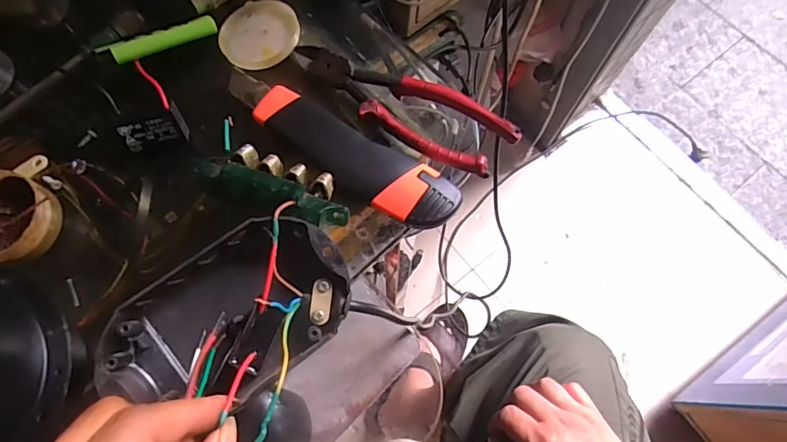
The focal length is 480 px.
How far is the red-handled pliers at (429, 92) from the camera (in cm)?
30.9
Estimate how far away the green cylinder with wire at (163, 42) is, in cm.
32.2
